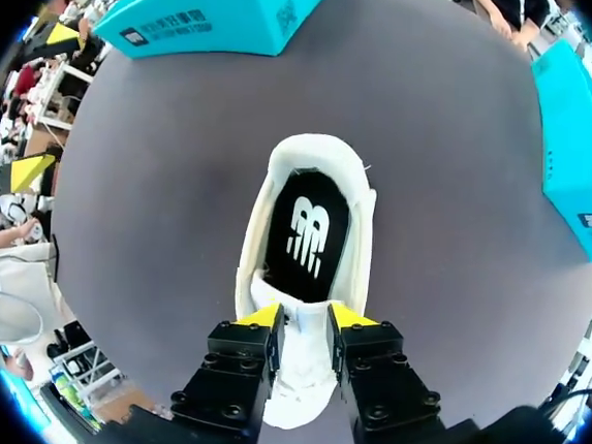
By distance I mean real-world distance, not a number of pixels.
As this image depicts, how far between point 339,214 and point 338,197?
1.2 cm

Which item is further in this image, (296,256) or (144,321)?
(144,321)

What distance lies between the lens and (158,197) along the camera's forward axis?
0.236 m

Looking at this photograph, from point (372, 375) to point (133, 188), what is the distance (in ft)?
1.097

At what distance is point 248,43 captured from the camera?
0.193 metres

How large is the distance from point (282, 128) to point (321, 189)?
0.305ft

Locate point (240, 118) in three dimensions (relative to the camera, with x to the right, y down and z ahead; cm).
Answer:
(-6.3, -11.5, 21.7)

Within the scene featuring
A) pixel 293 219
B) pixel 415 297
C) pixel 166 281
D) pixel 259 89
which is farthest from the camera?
pixel 166 281

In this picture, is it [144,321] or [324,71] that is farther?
[144,321]

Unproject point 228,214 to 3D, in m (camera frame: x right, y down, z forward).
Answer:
(-0.070, -0.008, 0.220)

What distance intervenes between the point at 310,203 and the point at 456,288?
7.34 inches

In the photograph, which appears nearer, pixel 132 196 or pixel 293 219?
pixel 293 219

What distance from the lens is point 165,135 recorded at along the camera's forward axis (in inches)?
9.23

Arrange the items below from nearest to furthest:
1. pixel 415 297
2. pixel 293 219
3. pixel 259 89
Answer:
pixel 293 219
pixel 415 297
pixel 259 89

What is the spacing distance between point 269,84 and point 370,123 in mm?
122

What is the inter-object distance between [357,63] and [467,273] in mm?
269

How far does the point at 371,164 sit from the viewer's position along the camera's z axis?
197 mm

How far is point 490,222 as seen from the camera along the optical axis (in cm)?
17.5

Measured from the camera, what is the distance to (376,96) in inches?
7.62

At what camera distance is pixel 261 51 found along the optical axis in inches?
8.01

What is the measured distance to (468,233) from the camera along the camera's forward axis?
181mm

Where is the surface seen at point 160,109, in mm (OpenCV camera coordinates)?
(-196, -160, 237)

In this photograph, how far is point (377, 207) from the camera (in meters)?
0.197
